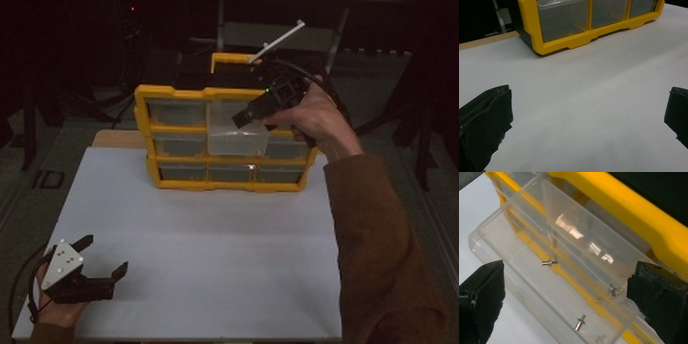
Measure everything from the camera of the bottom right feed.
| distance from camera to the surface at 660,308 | 8.1 centimetres |
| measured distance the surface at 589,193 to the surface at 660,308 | 8.4 centimetres |
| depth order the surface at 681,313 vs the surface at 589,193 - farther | the surface at 589,193 |
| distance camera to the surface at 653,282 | 8.6 centimetres |
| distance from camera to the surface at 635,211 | 11.1 centimetres |
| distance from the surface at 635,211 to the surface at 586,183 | 3.6 centimetres |
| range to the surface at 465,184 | 123.1 centimetres |
